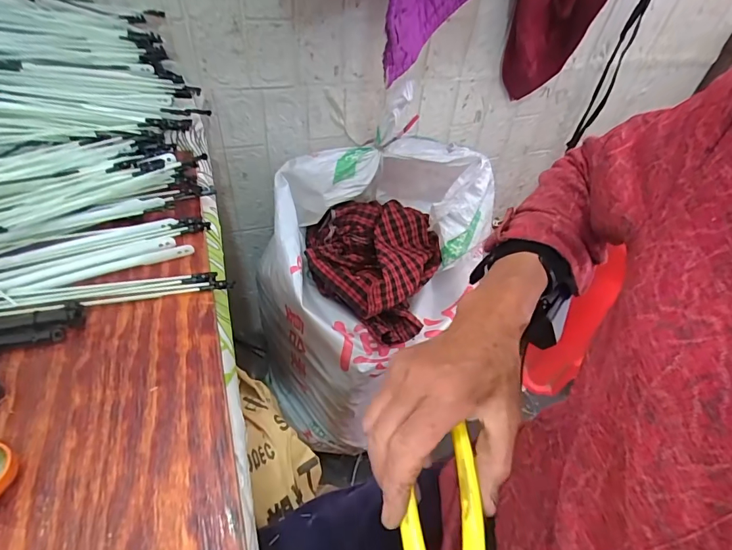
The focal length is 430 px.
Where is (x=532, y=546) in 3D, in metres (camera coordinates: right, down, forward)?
(0.116, 0.188, 0.297)

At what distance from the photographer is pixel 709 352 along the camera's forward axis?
0.181m

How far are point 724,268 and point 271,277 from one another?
626 mm

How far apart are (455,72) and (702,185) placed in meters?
0.680

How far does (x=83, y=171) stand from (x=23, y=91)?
0.106 metres

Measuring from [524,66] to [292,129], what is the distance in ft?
1.481

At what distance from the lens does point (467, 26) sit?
2.516 feet

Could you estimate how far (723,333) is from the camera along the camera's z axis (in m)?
0.181

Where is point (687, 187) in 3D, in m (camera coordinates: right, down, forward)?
(0.179, -0.048, 0.238)

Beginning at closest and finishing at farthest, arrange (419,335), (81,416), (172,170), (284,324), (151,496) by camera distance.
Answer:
(151,496) → (81,416) → (172,170) → (419,335) → (284,324)

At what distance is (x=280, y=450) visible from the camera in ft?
2.012

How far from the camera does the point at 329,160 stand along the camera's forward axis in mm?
705

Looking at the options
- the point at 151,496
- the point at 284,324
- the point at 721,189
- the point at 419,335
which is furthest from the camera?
the point at 284,324

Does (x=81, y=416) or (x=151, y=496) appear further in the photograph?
(x=81, y=416)

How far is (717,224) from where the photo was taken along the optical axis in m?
0.207

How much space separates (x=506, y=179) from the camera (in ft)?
3.496

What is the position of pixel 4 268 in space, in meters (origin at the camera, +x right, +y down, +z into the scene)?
(-0.299, -0.006, 0.353)

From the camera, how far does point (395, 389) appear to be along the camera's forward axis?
11.54 inches

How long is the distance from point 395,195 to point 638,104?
0.642 meters

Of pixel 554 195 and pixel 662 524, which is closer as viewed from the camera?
pixel 662 524

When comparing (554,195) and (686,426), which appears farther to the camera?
(554,195)

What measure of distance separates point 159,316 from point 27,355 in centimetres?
9.2

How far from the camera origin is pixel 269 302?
79.3 cm
